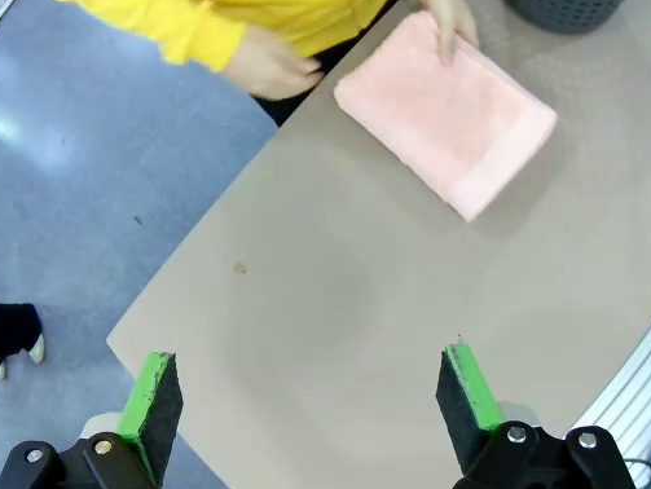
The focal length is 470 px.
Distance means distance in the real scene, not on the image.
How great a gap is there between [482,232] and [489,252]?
0.097 feet

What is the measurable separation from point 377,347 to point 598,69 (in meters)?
0.527

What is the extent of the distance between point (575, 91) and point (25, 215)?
2194 millimetres

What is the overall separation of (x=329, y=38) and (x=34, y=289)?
1784 mm

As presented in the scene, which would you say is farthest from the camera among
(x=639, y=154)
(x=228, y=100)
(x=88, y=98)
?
(x=88, y=98)

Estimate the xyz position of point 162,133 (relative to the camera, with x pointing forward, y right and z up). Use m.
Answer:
(1.764, -0.651, 0.440)

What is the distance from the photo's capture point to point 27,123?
197.4 cm

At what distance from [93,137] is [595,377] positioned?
2008 millimetres

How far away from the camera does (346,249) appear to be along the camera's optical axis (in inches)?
25.42

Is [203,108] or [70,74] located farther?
[70,74]

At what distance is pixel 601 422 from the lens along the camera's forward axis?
650 mm

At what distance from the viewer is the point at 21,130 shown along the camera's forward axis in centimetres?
197.9

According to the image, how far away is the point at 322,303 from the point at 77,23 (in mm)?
2245

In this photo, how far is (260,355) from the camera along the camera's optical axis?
652 mm

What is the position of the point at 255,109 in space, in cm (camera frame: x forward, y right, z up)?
(168.0, -25.8, 50.1)

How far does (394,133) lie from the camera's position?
0.590 meters

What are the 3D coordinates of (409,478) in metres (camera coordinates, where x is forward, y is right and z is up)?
(0.584, 0.116, -0.320)

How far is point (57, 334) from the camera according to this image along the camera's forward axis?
69.03 inches

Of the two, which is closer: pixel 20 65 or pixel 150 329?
pixel 150 329

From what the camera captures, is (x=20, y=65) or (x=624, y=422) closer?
(x=624, y=422)

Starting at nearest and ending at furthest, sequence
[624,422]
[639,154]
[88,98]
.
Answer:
[639,154] < [624,422] < [88,98]

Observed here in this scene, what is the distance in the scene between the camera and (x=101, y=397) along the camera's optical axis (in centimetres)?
166.6

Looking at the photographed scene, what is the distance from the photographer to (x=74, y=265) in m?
1.779
